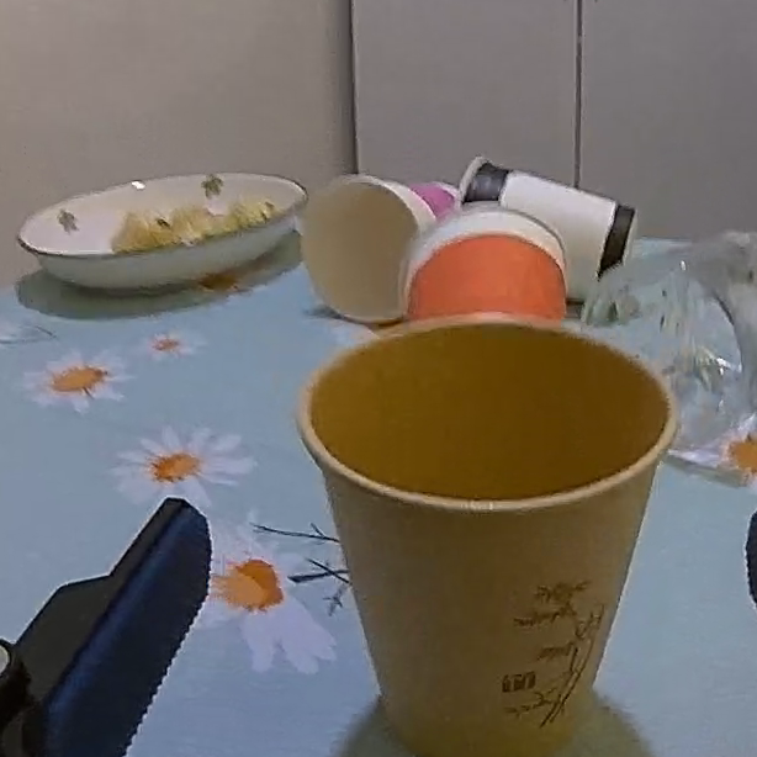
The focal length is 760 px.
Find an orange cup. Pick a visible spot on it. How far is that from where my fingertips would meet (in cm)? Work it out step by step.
Where the fingertips would meet: at (479, 518), depth ≈ 12.9 cm
Orange cup: at (478, 261), depth ≈ 29.5 cm
Forward = object depth - fingertip depth = 29.5 - 12.9 = 16.6 cm
Right of the fingertips ≈ 0.1 cm
Down from the fingertips ≈ -5.5 cm
Straight-line distance = √(forward² + right² + down²) = √(16.6² + 0.1² + (-5.5)²) = 17.5 cm
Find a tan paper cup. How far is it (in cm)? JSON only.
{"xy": [485, 456], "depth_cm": 17.4}
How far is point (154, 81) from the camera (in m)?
1.01
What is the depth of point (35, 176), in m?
0.79
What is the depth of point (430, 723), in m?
0.14
